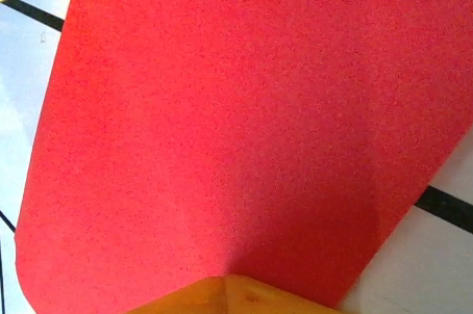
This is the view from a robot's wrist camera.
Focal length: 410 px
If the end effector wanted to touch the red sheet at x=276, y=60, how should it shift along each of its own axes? Right by 0.8 centimeters; up by 5.4 centimeters; forward by 0.1 centimeters.
